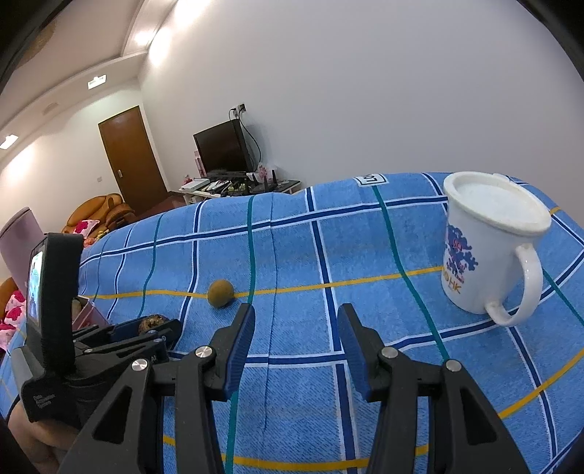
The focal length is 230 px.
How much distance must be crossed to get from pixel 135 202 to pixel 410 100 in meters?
4.494

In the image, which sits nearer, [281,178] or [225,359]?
[225,359]

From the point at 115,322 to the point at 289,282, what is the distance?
24.8 cm

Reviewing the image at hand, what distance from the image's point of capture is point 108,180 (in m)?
2.924

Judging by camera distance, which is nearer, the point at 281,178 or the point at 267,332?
the point at 267,332

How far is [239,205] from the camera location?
27.5 cm

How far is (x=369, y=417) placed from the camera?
105 mm

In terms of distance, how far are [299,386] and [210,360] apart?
89 millimetres

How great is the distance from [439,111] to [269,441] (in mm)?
1155

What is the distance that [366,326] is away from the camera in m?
0.166

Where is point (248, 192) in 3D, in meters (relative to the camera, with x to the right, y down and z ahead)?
(-0.306, -0.395, 1.448)

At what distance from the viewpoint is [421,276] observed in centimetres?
19.5

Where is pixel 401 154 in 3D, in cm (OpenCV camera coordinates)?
(53.6, -48.4, 95.8)

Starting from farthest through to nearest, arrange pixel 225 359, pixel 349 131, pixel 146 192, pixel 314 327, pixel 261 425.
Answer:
pixel 146 192
pixel 349 131
pixel 314 327
pixel 261 425
pixel 225 359

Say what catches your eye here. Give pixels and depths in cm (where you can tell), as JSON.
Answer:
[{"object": "tan fruit", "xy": [221, 294], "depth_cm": 20.9}, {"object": "white mug", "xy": [489, 252]}]

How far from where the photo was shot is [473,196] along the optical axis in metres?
0.128

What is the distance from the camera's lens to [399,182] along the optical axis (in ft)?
0.778

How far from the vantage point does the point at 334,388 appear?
0.128m
